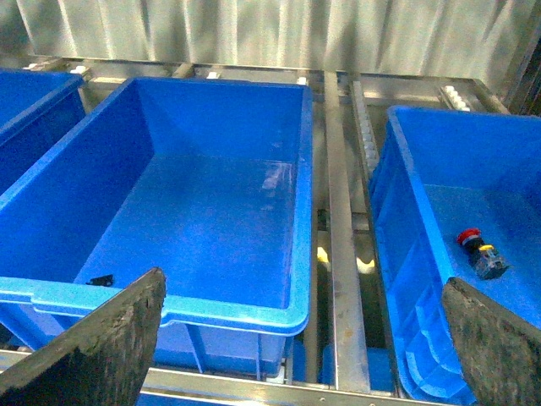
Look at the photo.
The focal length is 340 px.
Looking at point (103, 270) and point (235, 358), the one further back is point (103, 270).
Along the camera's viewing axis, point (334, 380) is 36.6 centimetres out.
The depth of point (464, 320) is 8.8 centimetres.
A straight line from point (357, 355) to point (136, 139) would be 55.8 centimetres long.
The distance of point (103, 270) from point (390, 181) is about 46.4 centimetres.
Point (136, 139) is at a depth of 67.2 centimetres.
